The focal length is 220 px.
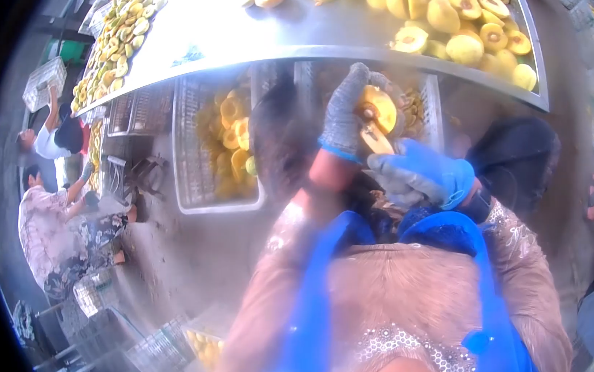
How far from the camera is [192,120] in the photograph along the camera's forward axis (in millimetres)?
758

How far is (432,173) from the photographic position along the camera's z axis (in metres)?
0.219

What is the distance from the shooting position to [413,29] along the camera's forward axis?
279 mm

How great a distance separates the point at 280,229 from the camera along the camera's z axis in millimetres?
320

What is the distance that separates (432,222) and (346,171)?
127 millimetres

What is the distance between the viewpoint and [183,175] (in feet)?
2.333

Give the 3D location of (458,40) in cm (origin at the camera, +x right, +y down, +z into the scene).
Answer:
(24.3, -24.2, 22.9)

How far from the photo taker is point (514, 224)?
0.190 meters

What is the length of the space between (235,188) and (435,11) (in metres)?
0.808

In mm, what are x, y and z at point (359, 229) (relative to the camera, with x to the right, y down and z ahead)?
(85, 59, 292)

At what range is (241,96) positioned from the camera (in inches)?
26.70

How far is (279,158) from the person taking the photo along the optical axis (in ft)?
1.266

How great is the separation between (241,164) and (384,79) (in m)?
0.578

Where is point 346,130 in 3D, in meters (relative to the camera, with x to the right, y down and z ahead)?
(0.056, -0.065, 0.250)

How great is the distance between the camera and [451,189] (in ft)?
0.726
